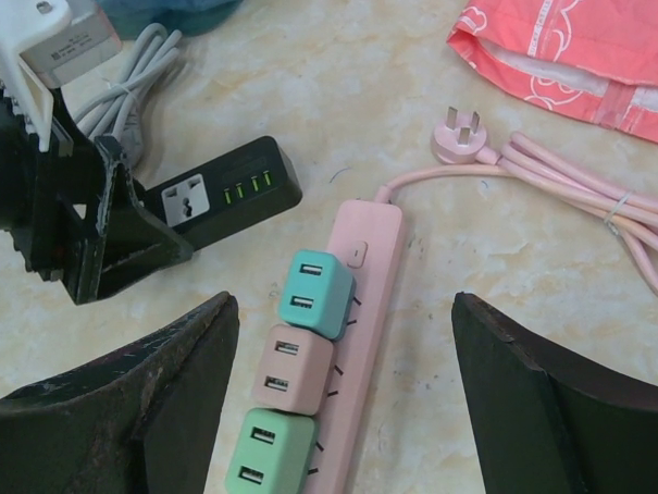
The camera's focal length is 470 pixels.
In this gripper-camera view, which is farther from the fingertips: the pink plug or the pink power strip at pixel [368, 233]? the pink plug
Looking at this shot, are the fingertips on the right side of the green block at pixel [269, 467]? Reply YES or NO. YES
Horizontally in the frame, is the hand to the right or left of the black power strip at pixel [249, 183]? right
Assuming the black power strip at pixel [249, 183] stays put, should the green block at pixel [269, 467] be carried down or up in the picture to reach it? up
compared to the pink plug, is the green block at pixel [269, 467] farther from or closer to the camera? closer
